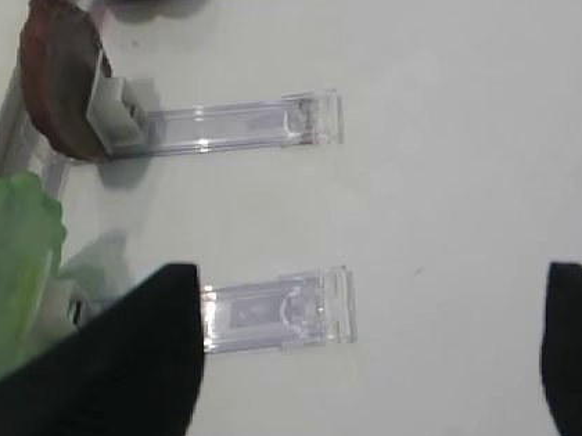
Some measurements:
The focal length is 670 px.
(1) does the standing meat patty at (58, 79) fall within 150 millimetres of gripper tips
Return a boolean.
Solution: False
